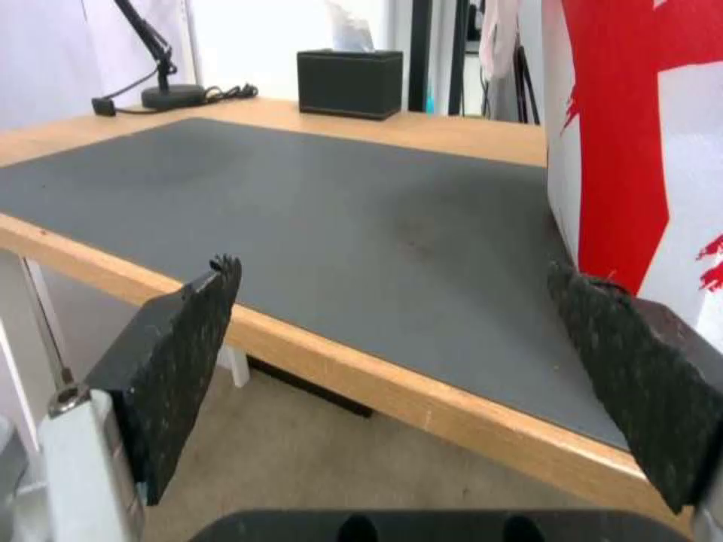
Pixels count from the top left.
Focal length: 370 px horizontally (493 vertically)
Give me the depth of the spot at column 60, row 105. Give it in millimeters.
around 1042 mm

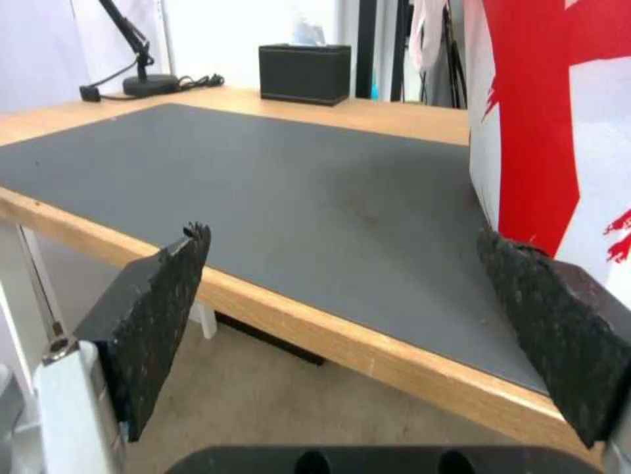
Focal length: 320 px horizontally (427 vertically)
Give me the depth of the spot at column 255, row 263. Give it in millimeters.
around 291 mm

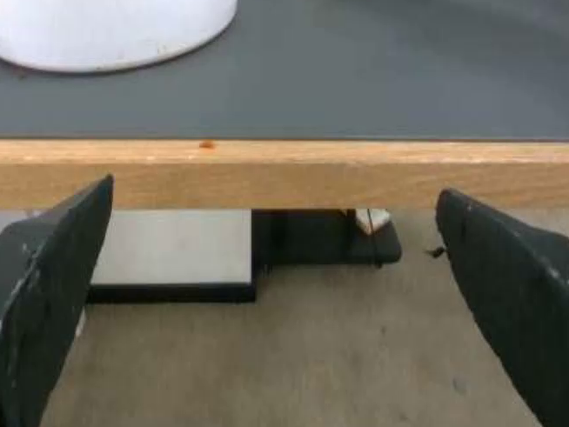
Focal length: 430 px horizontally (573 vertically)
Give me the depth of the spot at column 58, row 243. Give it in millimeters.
around 92 mm

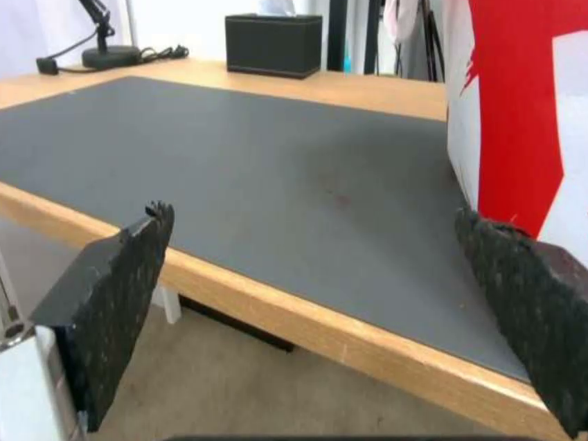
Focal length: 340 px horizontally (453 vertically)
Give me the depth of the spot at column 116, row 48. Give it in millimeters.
around 899 mm

